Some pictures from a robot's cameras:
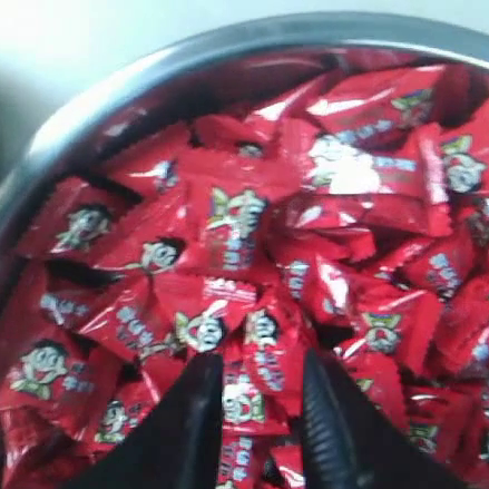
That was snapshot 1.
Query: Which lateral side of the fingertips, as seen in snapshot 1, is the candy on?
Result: Left
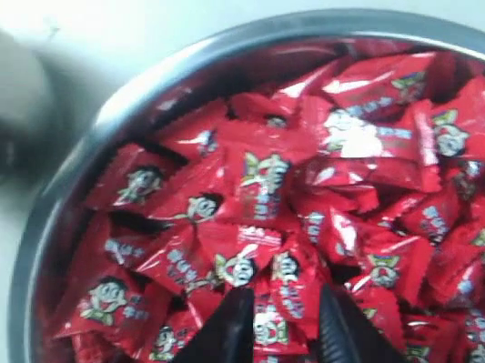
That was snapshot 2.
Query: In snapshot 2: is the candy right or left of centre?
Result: Left
